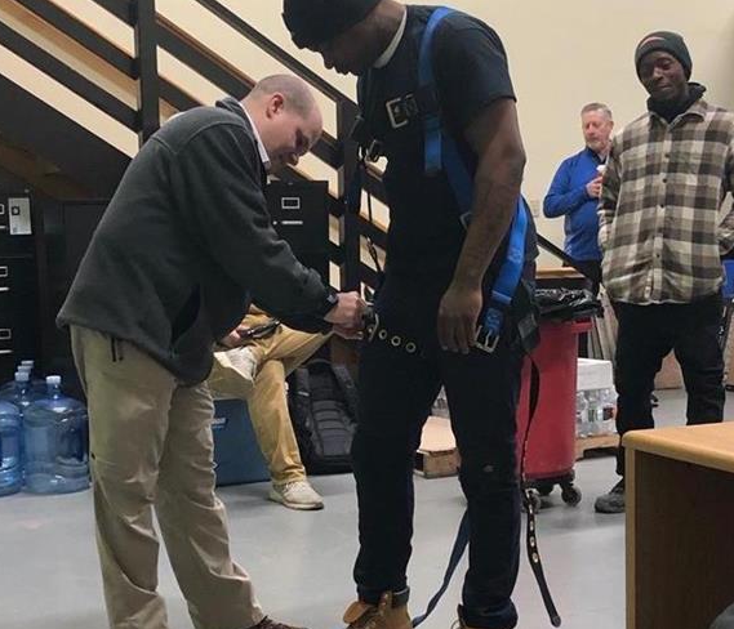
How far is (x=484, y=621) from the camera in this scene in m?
2.24

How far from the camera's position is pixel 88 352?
2288mm

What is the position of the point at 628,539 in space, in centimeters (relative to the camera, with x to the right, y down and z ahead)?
(36, 31, 152)

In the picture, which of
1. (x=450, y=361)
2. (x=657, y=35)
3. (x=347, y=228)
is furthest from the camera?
(x=347, y=228)

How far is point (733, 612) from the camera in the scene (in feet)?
3.13

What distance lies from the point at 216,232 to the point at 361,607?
0.88m

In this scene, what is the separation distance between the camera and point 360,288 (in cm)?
538

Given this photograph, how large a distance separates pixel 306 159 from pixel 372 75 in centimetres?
451

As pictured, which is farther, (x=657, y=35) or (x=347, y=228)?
(x=347, y=228)

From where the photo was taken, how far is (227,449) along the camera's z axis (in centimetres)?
435

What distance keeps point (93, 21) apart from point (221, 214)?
4402 millimetres

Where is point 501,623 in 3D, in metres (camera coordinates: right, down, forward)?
(0.28, 0.63, 2.25)

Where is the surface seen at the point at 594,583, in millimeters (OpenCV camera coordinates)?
(632, 749, 3048)

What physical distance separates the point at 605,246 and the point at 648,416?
0.58m

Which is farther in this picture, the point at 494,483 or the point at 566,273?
the point at 566,273

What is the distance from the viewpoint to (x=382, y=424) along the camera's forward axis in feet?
7.50

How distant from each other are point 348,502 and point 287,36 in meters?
3.58

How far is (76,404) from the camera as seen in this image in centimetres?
459

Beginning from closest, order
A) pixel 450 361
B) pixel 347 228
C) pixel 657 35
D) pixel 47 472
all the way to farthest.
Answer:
pixel 450 361
pixel 657 35
pixel 47 472
pixel 347 228

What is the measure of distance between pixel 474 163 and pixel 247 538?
73.4 inches

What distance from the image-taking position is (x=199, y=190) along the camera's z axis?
2231 mm

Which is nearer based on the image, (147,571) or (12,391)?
(147,571)

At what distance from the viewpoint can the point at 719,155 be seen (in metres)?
3.45
